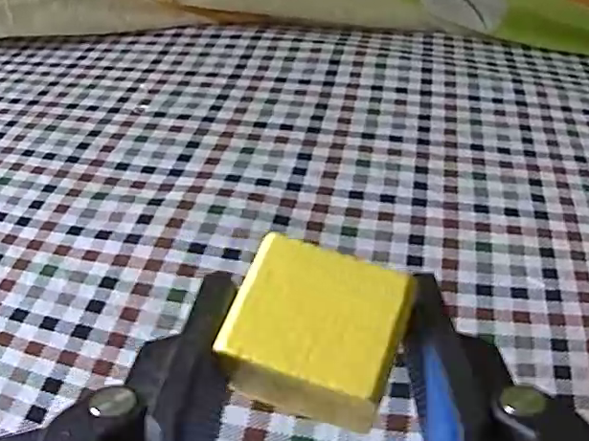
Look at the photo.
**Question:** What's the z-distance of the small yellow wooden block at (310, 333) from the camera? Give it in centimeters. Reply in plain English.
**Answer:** The scene depth at the small yellow wooden block at (310, 333) is 9 cm.

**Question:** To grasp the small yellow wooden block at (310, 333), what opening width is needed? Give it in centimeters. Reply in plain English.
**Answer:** The small yellow wooden block at (310, 333) is roughly 3 cm across.

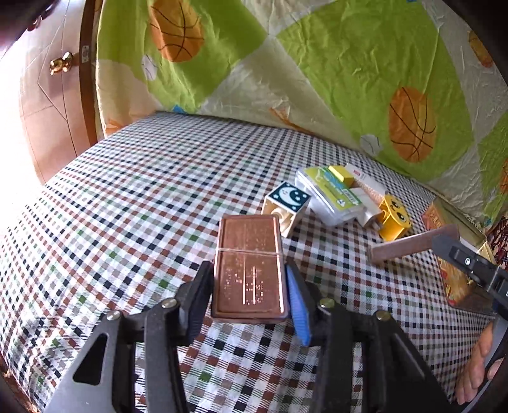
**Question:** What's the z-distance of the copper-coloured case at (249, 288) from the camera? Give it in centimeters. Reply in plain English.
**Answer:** The scene depth at the copper-coloured case at (249, 288) is 10 cm.

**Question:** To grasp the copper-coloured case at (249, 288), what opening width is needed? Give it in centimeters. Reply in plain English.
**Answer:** The copper-coloured case at (249, 288) is roughly 4 cm across.

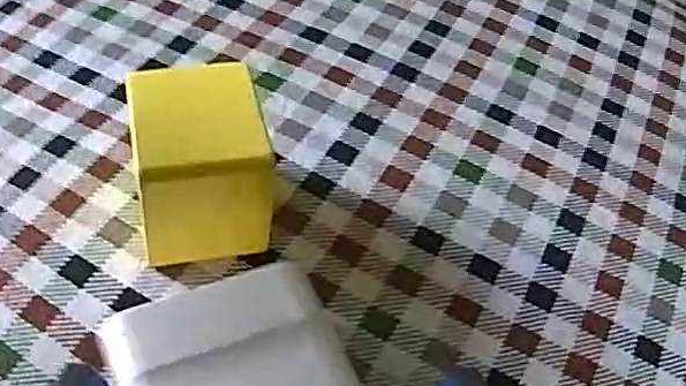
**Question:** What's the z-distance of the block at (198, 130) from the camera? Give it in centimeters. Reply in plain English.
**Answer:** The scene depth at the block at (198, 130) is 13 cm.

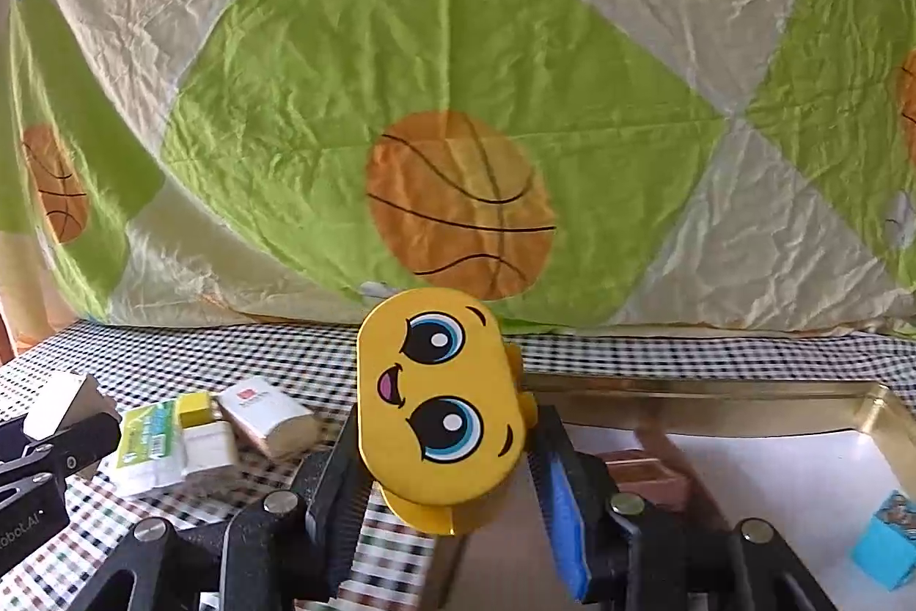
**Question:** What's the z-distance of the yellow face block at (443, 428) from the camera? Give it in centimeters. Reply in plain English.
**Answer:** The scene depth at the yellow face block at (443, 428) is 10 cm.

